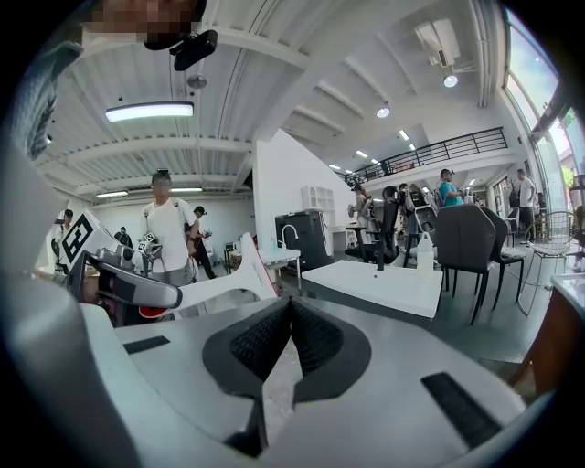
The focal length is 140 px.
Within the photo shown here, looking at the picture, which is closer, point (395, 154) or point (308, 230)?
point (308, 230)

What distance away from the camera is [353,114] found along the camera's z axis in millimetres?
5259

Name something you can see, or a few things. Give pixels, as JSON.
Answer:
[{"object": "squeegee", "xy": [228, 279]}]

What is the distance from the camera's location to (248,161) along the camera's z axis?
2.82 metres

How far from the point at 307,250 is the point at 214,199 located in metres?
3.82

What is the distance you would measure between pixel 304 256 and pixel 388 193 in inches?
55.66

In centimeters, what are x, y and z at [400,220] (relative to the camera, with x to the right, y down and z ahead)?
(463.0, -43.6, 500.6)

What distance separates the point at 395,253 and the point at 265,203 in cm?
192.3

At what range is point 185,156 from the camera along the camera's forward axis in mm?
2466

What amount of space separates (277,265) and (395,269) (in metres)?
1.16

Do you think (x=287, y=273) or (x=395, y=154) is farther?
(x=395, y=154)

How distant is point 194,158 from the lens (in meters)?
2.64

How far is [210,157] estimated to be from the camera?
2.74m

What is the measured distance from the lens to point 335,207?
422.7 cm

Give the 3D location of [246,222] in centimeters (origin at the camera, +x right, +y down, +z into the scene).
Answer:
(-161.2, -29.5, 471.3)

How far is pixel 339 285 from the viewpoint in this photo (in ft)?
2.08

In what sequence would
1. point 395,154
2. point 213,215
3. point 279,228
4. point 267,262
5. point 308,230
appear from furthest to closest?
1. point 395,154
2. point 213,215
3. point 279,228
4. point 308,230
5. point 267,262

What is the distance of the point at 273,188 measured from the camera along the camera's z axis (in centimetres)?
229.2
